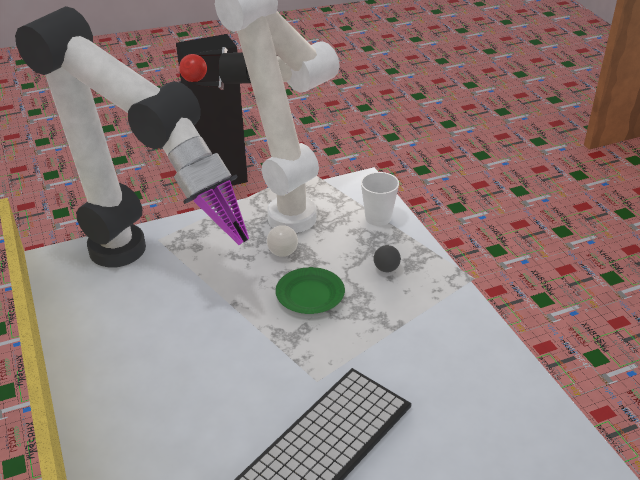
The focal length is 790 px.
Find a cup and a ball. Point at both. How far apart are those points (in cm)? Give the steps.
Cup: pixel (379, 203), depth ≈ 173.4 cm
Ball: pixel (387, 258), depth ≈ 162.2 cm
Difference in the image plane ≈ 11.8 cm
Depth difference = 173.4 - 162.2 = 11.2 cm
Straight-line distance = √(difference in the image plane² + depth difference²) = √(11.8² + 11.2²) = 16.3 cm
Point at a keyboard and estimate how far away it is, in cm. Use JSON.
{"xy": [331, 433], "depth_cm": 132.0}
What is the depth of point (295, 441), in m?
1.304
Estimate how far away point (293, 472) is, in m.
1.258
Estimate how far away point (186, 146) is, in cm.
144.5
